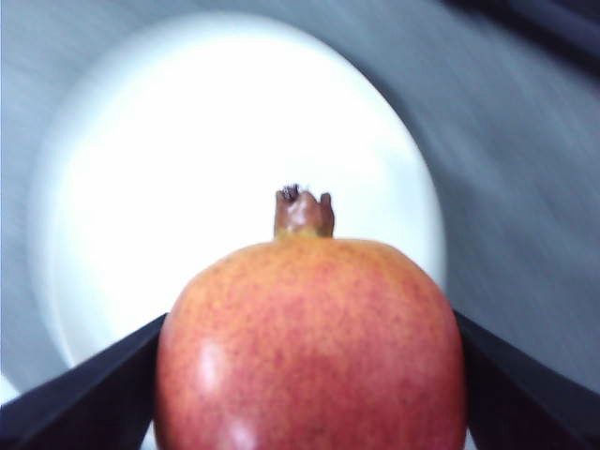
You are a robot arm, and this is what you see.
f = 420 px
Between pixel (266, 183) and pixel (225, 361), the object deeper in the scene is pixel (266, 183).
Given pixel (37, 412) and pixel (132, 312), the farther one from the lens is pixel (132, 312).
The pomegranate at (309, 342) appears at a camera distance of 0.083 m.
